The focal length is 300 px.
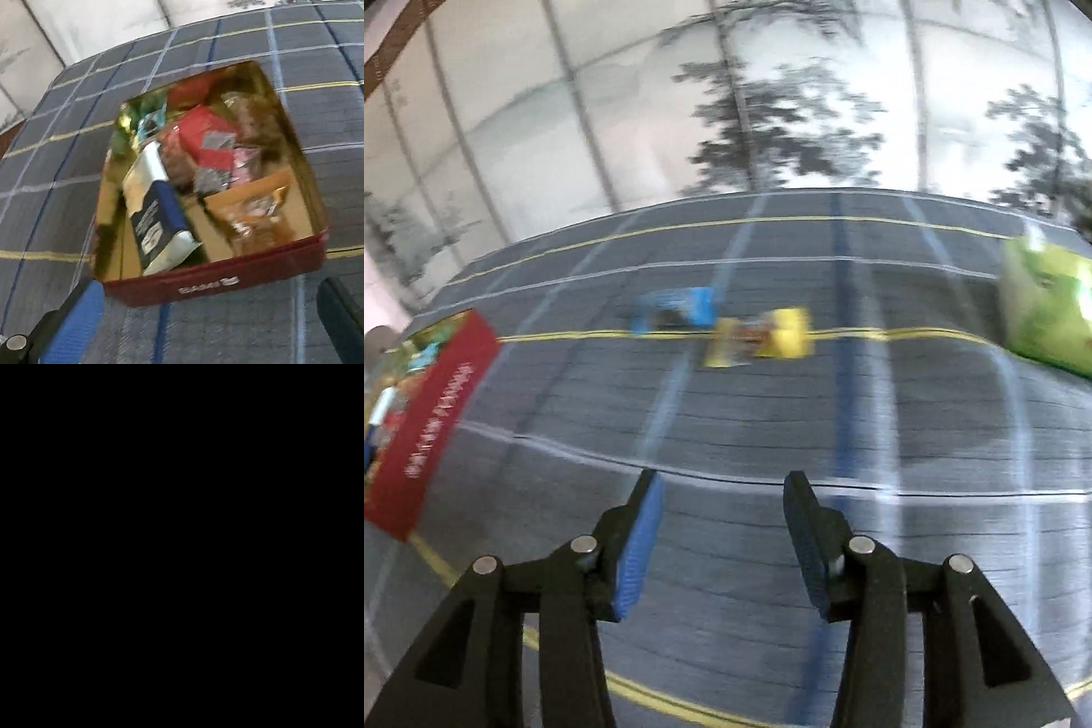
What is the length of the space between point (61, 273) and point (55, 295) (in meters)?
0.02

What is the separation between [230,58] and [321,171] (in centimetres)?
27.4

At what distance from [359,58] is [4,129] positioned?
1811 millimetres

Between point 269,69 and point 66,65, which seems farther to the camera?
point 66,65

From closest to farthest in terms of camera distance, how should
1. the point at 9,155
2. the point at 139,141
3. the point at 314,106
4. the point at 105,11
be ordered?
the point at 314,106, the point at 139,141, the point at 9,155, the point at 105,11

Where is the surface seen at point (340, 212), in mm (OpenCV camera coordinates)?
(128, 23, 217)

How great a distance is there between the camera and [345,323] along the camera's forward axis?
0.07 meters

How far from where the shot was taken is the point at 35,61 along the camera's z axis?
1188mm

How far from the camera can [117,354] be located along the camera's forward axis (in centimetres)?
21.0

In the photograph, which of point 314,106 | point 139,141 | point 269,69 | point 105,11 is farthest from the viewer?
point 105,11

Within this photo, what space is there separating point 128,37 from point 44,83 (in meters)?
0.49

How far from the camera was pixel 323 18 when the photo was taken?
17.56 inches

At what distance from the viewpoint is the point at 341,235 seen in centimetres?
20.5

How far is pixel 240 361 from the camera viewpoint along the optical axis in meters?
0.17

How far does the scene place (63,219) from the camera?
1.111ft

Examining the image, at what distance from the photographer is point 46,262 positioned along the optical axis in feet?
1.00

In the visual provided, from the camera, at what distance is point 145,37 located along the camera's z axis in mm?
654

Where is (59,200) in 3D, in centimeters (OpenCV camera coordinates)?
(-16.0, 2.2, 36.5)

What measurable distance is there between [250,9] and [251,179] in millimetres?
981

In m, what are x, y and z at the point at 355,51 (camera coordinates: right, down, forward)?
(0.246, -0.196, 0.351)

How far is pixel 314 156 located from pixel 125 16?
1.06 meters

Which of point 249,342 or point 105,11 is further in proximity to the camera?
point 105,11

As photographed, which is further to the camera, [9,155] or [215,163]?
[9,155]
